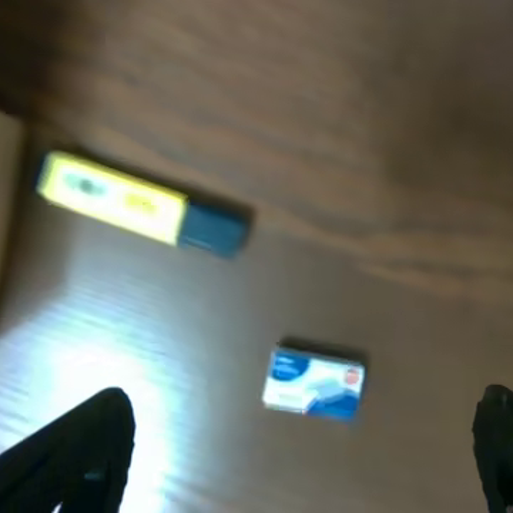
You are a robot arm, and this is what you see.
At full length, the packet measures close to 5.3 cm.
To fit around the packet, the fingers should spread 3.5 cm.
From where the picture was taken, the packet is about 25.6 cm away.
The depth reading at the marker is 24.4 cm.
